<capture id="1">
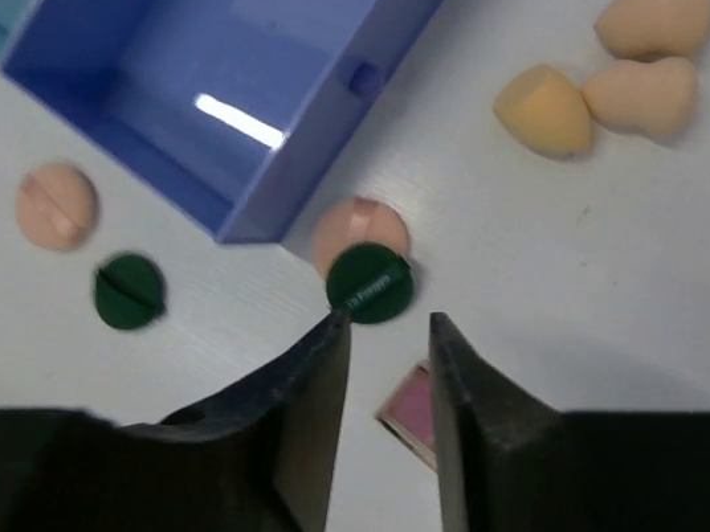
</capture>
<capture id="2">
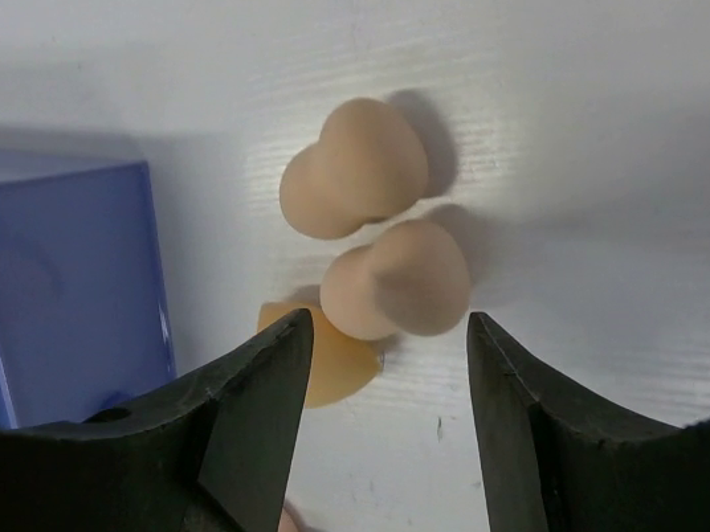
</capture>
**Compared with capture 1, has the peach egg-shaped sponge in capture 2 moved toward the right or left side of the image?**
left

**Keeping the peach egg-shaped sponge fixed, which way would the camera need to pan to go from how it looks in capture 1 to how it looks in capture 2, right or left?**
right

